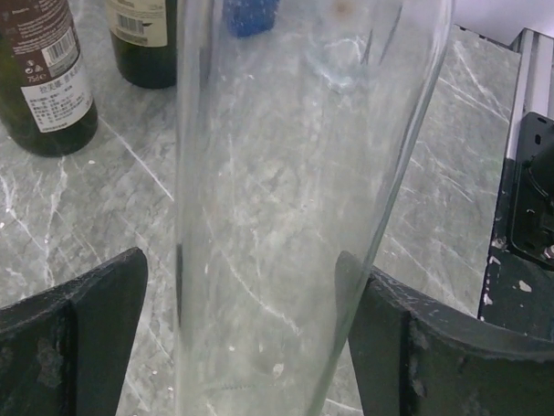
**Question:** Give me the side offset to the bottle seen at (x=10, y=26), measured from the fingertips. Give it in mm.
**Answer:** left: 141 mm

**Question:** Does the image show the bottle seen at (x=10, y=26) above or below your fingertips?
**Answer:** above

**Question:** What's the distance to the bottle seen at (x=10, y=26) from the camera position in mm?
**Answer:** 229 mm

